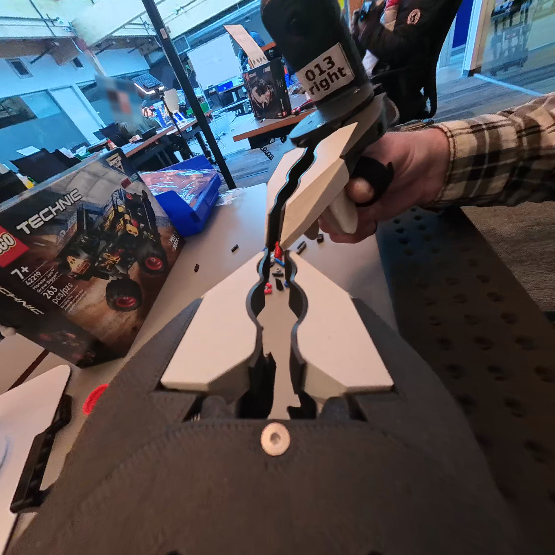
depth diff the point at column 448, row 20 - the red pin at column 277, row 251: 112.5 cm
the point at column 110, row 197/the point at column 459, row 375 closer to camera: the point at column 459, row 375
depth reading for the point at column 383, row 195: 21.4 cm
the point at column 249, row 6 / the red pin at column 277, row 251 distance: 679.4 cm
